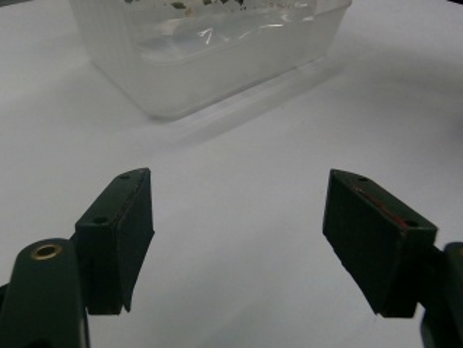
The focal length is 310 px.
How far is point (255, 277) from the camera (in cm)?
15.9
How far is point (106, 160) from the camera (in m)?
0.21
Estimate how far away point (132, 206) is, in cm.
8.0
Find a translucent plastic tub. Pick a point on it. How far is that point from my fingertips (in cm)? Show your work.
Where the fingertips would meet: pixel (237, 192), depth ~ 11.2 cm
Translucent plastic tub: pixel (188, 34), depth ~ 33.3 cm
Ahead = object depth - fingertip depth = 33.3 - 11.2 = 22.1 cm
Right of the fingertips ~ -3.0 cm
Down from the fingertips ~ -15.5 cm
Total distance = sqrt(ahead**2 + right**2 + down**2) = sqrt(22.1**2 + (-3.0)**2 + (-15.5)**2) = 27.2 cm
